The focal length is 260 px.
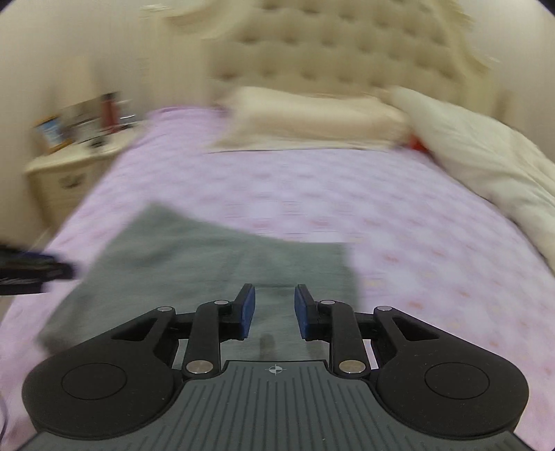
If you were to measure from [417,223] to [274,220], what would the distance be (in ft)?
0.85

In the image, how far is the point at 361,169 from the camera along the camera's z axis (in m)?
0.61

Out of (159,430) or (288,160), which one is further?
(288,160)

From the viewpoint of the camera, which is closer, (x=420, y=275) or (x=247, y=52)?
(x=420, y=275)

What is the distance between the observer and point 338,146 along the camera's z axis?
0.75 meters

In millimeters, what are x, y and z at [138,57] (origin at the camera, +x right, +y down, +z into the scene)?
(-647, -816, 871)

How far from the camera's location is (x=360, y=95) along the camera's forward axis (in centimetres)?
103.2

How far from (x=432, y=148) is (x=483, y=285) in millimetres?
540

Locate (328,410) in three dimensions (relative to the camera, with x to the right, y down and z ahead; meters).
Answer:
(0.010, 0.037, 0.044)

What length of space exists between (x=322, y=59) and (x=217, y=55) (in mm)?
456

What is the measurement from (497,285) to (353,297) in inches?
10.38

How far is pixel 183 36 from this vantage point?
2.730 ft

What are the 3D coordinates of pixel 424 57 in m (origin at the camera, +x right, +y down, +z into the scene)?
(0.730, -0.877, 0.915)

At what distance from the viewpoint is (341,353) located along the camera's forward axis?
0.207 feet

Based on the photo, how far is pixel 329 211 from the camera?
43.8cm

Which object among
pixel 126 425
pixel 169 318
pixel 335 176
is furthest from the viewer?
pixel 335 176

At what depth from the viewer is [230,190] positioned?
48.6 centimetres

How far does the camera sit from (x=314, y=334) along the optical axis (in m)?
0.09

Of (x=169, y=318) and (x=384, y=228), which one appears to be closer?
(x=169, y=318)

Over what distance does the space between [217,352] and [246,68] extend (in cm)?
116.2

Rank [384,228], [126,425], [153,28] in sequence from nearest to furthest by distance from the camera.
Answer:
1. [126,425]
2. [384,228]
3. [153,28]

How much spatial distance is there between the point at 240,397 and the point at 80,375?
0.139ft

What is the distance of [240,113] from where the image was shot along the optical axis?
74.4cm
